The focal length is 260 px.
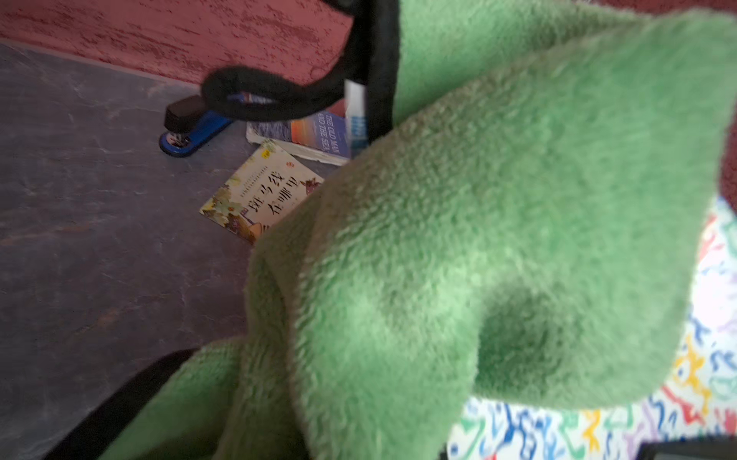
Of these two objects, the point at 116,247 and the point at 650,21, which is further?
the point at 116,247

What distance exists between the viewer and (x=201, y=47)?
16.54 inches

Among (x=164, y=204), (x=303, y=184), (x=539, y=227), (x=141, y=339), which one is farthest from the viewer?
(x=303, y=184)

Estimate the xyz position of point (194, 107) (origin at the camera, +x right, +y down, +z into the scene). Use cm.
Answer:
(-23.2, -15.2, 34.8)

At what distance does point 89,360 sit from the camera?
231 millimetres

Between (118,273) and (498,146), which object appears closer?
(498,146)

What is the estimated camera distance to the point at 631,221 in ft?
0.149

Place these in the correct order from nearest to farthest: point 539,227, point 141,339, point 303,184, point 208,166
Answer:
point 539,227
point 141,339
point 208,166
point 303,184

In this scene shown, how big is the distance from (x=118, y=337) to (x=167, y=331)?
38 millimetres

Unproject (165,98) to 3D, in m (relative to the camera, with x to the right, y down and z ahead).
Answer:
(-0.308, -0.186, 0.396)

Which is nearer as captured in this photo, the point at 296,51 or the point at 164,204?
the point at 164,204

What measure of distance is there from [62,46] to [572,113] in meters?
0.609

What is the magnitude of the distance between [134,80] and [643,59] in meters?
0.549

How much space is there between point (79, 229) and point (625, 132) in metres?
0.415

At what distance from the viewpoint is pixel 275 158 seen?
1.427ft

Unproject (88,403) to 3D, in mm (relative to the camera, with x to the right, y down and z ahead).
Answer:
(-237, 141, 219)

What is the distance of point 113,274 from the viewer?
0.878 feet

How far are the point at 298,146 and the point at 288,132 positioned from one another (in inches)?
1.36

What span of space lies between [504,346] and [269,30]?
53.5 cm

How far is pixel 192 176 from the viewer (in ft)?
1.178

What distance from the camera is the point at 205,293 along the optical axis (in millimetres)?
299

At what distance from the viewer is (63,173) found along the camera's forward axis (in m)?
0.287

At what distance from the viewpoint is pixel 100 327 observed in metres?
0.244
